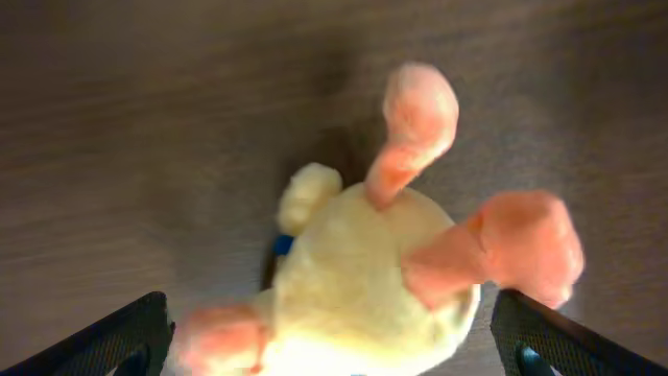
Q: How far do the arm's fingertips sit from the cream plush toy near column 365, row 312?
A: 13 mm
